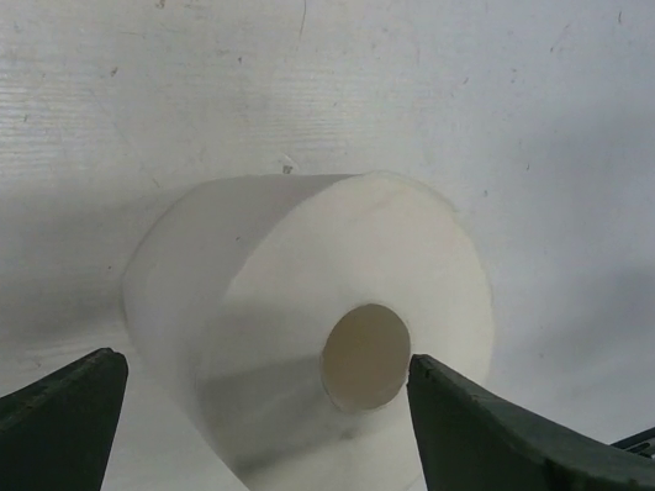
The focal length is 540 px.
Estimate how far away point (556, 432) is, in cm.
9.0
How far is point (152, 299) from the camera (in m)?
0.190
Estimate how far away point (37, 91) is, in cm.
19.8
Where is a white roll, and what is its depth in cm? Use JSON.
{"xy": [305, 278], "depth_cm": 15.1}
